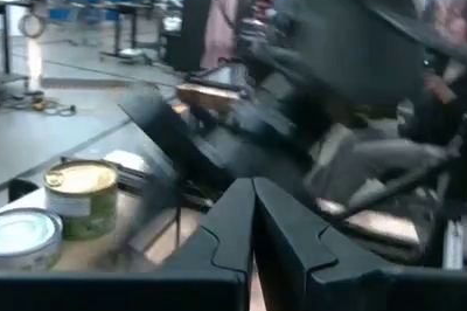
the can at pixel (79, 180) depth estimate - 443 mm
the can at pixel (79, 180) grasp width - 75 mm
